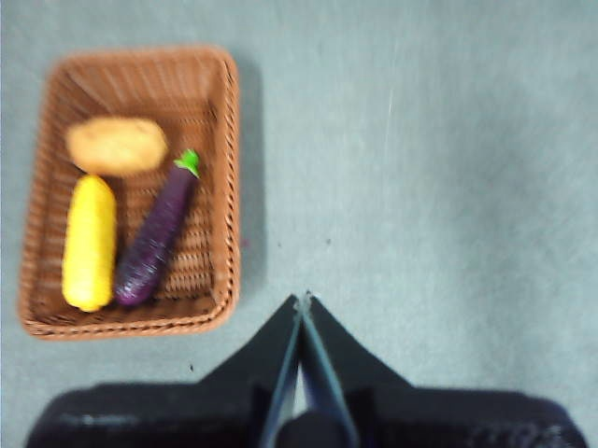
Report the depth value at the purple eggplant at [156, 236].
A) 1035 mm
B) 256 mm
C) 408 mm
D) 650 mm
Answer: C
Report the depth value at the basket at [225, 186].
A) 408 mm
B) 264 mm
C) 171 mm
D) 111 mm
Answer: A
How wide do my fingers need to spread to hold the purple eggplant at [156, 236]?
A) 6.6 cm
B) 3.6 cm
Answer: B
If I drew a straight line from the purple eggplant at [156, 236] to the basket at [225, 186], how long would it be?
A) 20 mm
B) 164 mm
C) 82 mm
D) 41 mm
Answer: C
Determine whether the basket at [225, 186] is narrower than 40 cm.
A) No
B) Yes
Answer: B
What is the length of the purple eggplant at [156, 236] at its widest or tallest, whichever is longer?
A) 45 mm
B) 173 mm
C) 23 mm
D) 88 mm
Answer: B
